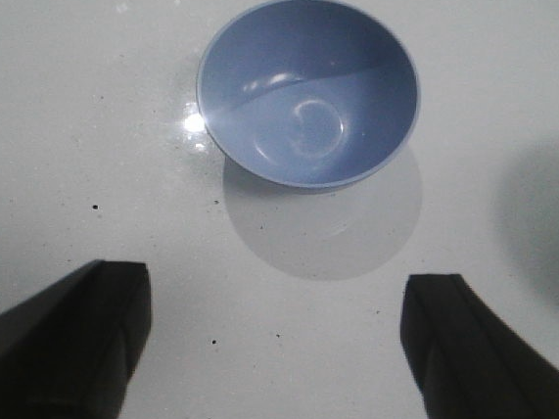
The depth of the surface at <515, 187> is 32.6 cm.
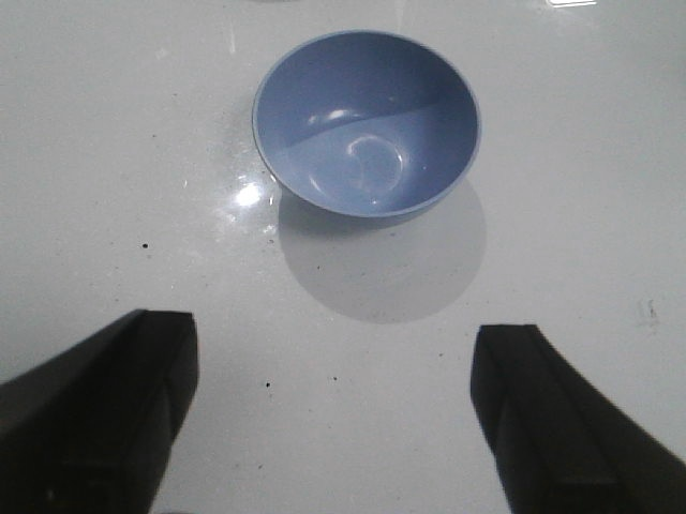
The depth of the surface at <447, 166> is 32.3 cm.
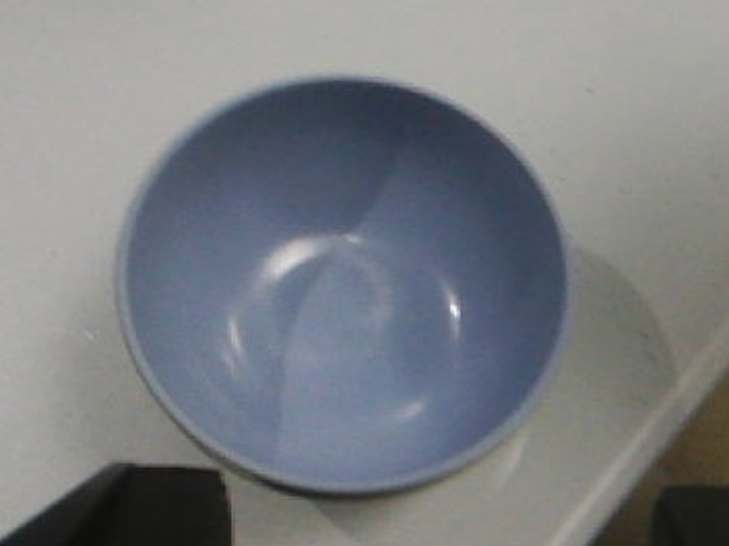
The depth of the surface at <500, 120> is 39.9 cm.
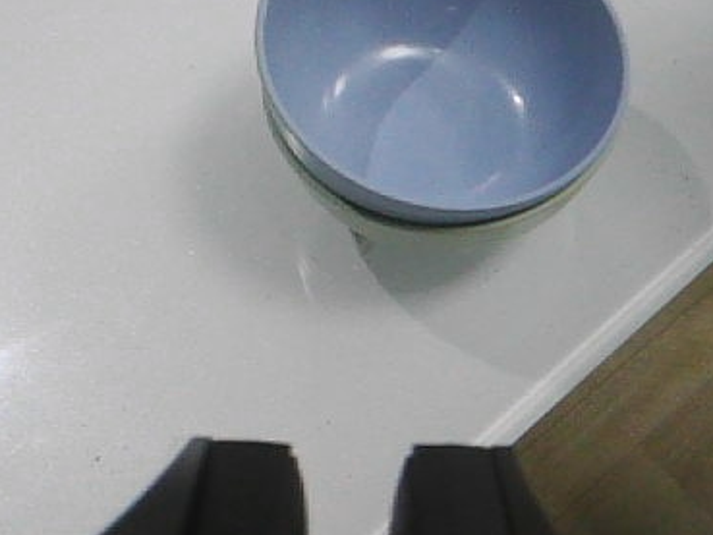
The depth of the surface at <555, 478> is 112.9 cm.
